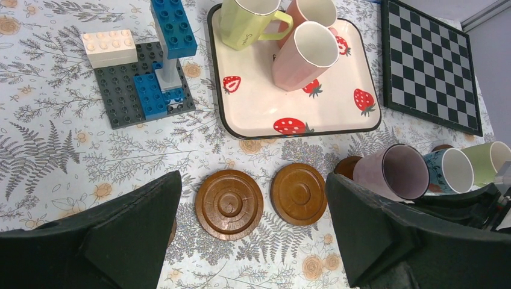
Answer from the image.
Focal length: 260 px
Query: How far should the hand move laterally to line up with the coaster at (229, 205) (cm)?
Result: left 4.0cm
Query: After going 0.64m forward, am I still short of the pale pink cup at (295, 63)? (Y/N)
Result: N
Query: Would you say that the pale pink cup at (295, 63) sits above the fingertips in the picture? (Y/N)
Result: Y
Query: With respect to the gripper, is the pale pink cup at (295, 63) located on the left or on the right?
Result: right
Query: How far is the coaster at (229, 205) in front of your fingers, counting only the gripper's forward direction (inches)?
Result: about 4.4in
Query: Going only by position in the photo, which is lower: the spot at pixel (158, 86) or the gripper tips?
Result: the gripper tips
